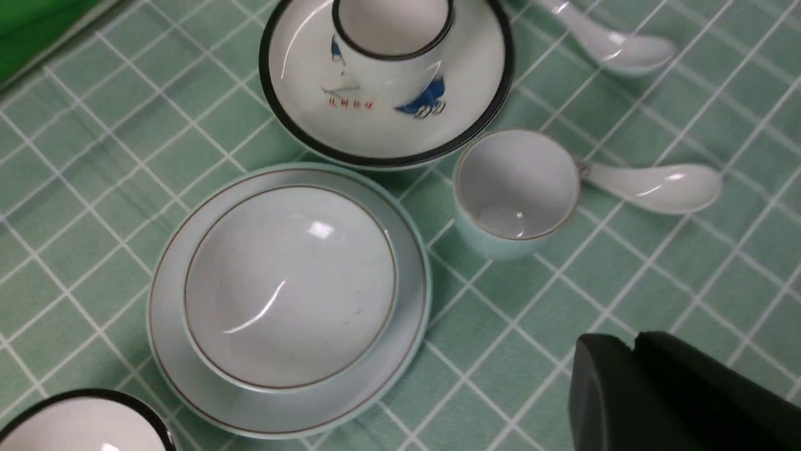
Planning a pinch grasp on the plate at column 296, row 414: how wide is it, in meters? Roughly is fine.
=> Probably around 0.18 meters.
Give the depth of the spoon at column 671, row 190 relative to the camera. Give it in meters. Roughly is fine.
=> Maybe 0.39 meters.
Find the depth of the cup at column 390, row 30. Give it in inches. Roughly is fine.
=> The depth is 15 inches.
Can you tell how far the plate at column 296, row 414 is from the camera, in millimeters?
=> About 344 millimeters.
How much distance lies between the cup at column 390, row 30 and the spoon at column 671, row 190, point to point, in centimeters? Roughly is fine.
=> Best guess: 22 centimeters.
